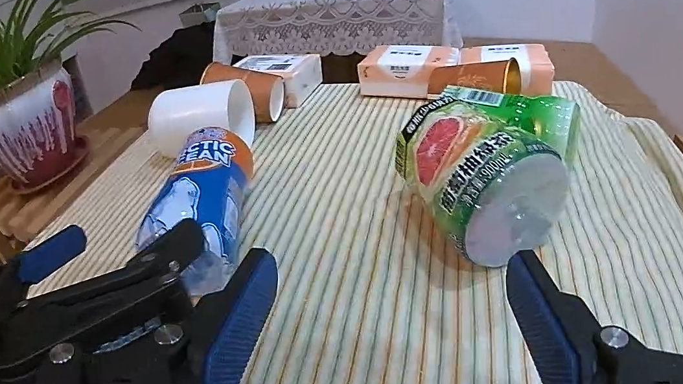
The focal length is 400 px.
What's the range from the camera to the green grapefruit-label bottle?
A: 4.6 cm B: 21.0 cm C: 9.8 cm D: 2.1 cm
B: 21.0 cm
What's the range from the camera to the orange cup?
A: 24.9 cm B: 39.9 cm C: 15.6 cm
B: 39.9 cm
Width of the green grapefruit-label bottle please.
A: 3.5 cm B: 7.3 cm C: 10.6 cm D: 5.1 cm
B: 7.3 cm
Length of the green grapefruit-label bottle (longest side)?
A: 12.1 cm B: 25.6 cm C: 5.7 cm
A: 12.1 cm
